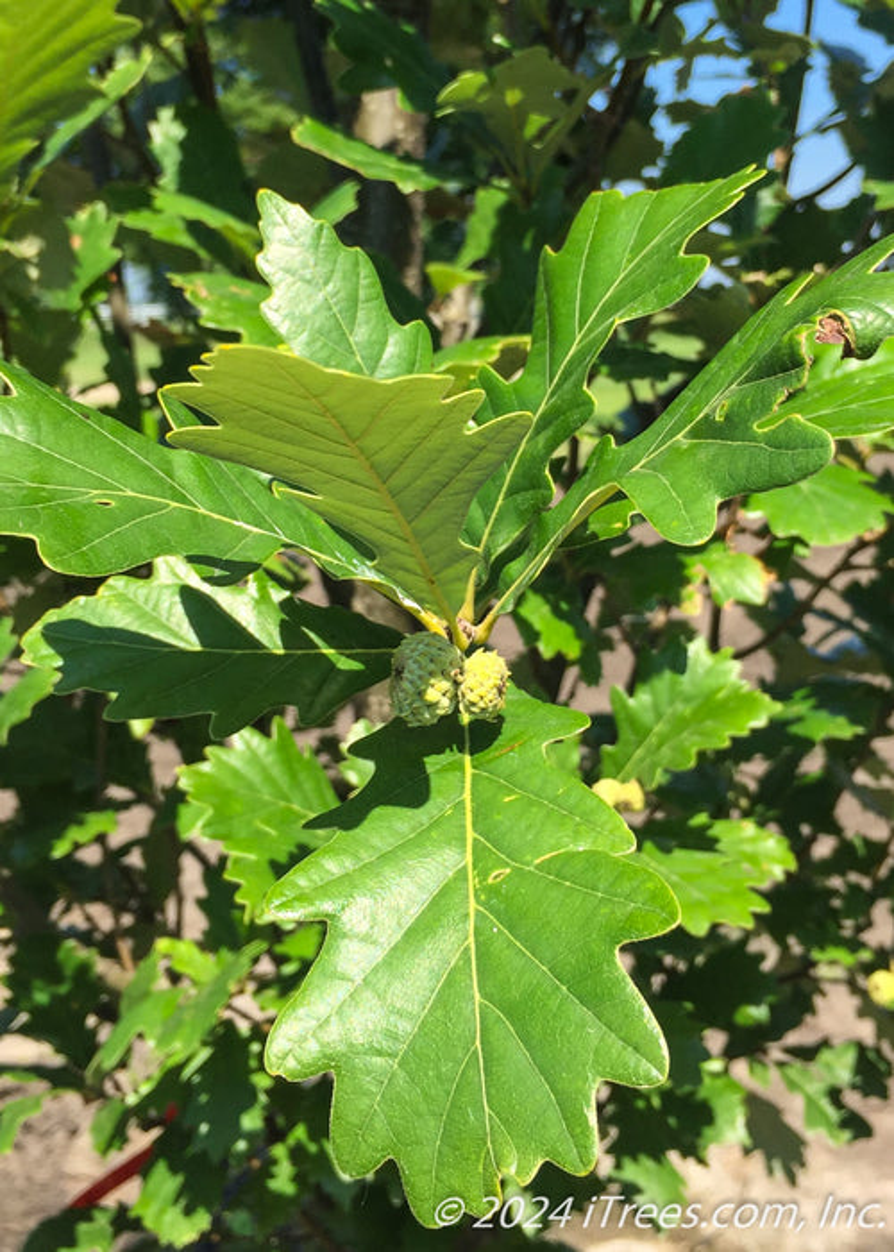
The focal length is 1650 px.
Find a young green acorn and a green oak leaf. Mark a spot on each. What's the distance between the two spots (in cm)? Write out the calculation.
Young green acorn: pixel (424, 678), depth ≈ 35.8 cm
Green oak leaf: pixel (471, 957), depth ≈ 33.4 cm
Offset in the image plane ≈ 5.7 cm
Depth offset = 35.8 − 33.4 = 2.4 cm
Straight-line distance = √(offset in the image plane² + depth offset²) = √(5.7² + 2.4²) = 6.2 cm
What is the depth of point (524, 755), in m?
0.359
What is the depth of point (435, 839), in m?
0.350
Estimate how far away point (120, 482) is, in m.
0.342
